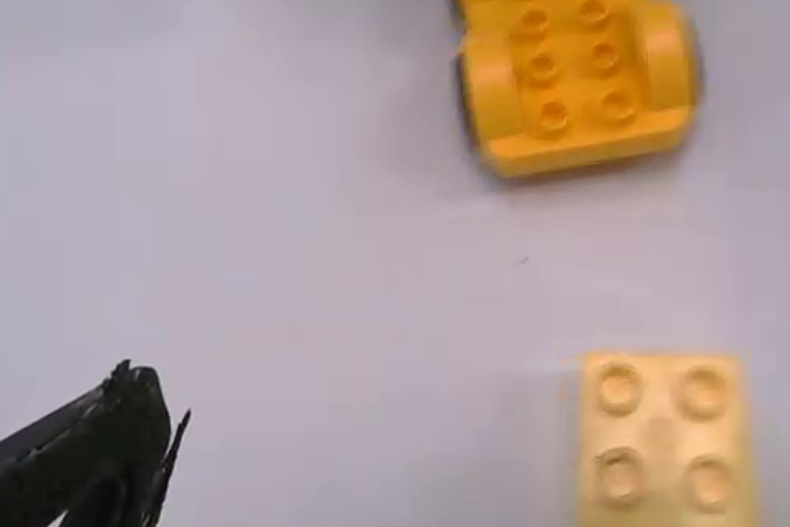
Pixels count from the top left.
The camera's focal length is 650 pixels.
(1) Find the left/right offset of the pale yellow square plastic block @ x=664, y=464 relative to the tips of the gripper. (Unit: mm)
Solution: 35 millimeters right
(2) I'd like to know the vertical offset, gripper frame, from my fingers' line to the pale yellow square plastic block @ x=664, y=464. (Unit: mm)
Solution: 30 millimeters down
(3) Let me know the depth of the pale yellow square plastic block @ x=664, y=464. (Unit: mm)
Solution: 121 millimeters
